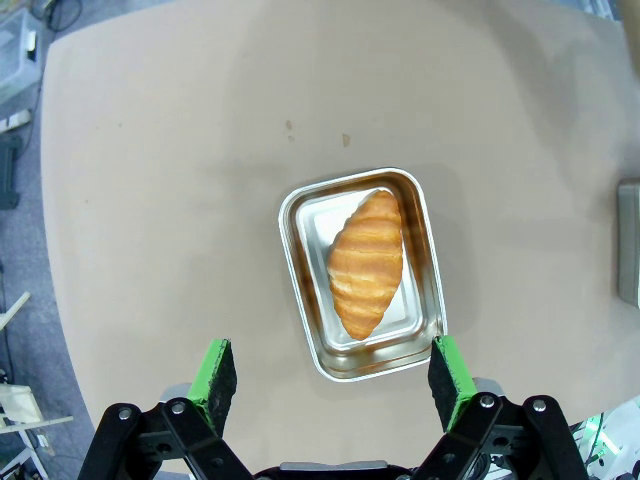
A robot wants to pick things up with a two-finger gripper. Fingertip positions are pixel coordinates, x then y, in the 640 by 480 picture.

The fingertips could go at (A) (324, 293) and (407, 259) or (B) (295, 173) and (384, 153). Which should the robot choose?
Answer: A

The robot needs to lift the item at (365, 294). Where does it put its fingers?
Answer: [[321, 292], [408, 270]]

